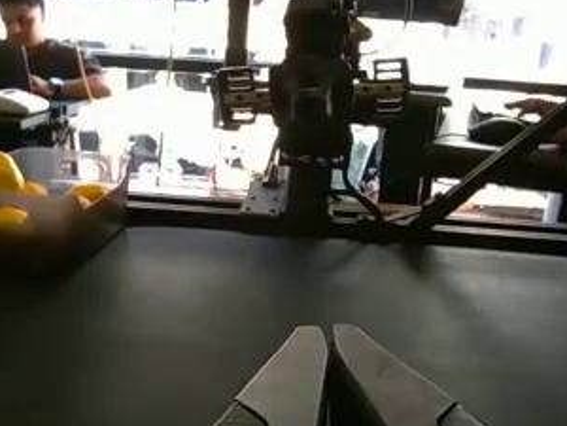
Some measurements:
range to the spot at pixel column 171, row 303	548 millimeters
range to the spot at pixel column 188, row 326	506 millimeters
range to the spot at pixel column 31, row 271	591 millimeters
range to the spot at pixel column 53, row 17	2817 millimeters
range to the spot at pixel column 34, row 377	419 millimeters
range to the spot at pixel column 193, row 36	2840 millimeters
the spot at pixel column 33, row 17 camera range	2389 millimeters
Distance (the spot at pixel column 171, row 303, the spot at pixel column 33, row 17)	2202 millimeters
